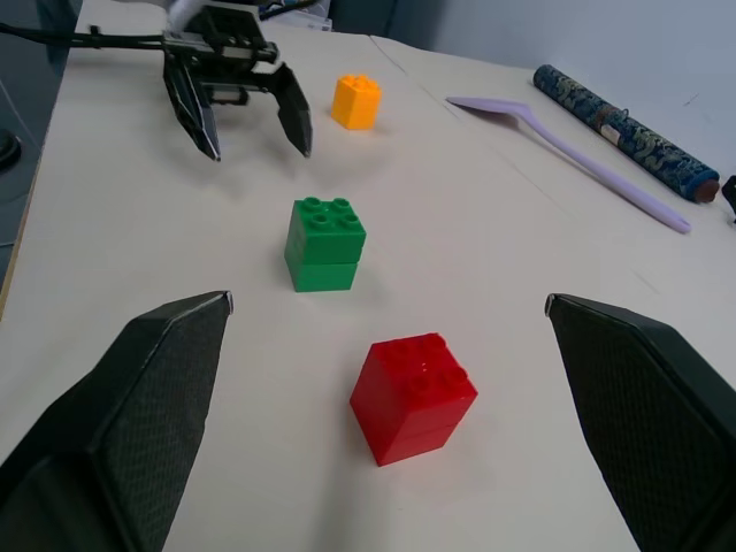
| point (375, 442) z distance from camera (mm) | 174 |
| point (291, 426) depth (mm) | 177 |
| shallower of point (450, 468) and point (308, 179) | point (450, 468) |
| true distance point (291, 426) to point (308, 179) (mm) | 193 |
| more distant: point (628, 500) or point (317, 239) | point (317, 239) |
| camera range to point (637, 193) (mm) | 474 |
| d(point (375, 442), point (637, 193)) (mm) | 436 |
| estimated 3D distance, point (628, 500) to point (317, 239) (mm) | 169 |
